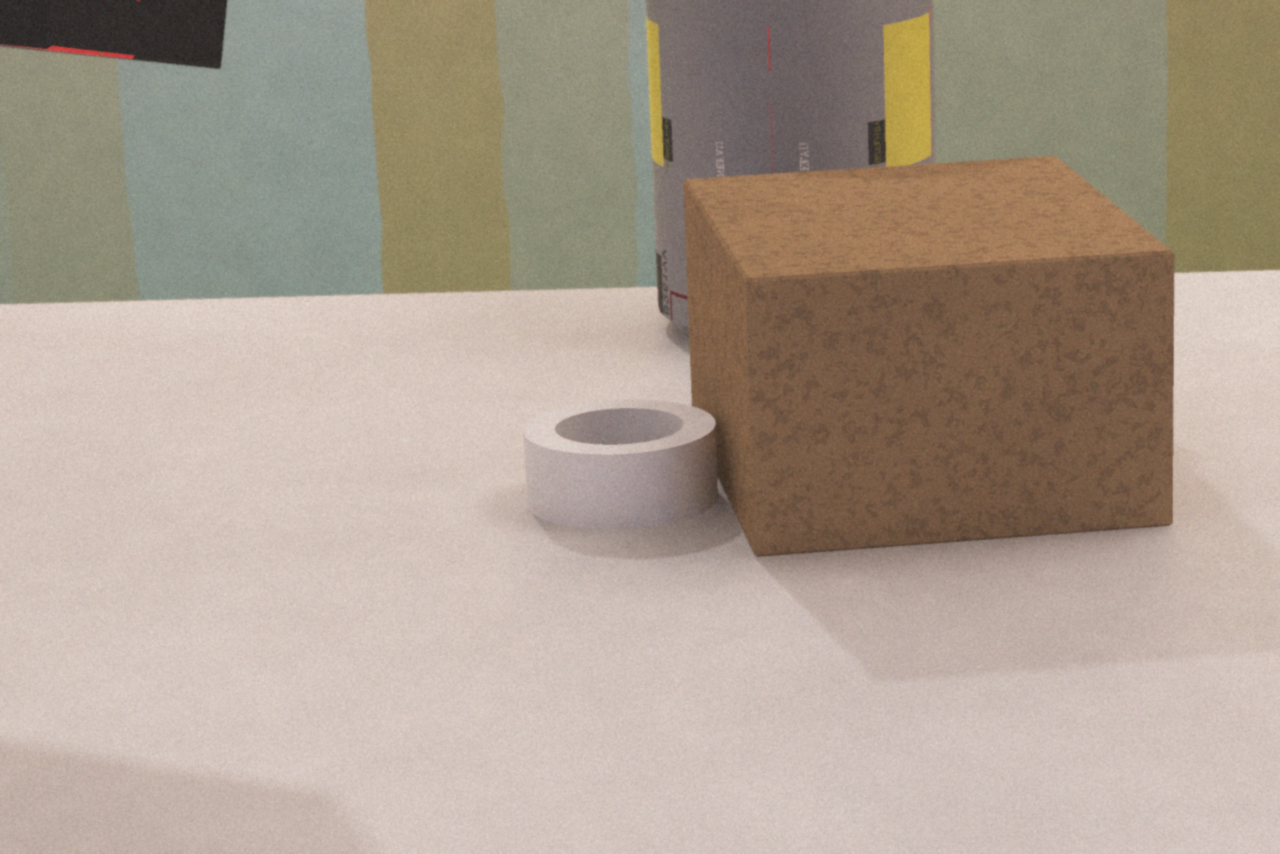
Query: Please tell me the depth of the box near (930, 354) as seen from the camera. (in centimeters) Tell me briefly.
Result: Somewhere near 73.4 centimetres.
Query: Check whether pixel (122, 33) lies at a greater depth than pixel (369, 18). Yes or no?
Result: no
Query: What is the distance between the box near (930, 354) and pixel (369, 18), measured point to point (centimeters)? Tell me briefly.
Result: The distance is about 333.6 centimetres.
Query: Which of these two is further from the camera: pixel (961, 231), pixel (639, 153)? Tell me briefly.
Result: Pixel (639, 153), I'd say.
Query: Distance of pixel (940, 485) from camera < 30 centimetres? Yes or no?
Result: no
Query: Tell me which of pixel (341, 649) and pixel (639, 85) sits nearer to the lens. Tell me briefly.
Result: Pixel (341, 649) is nearer the lens.
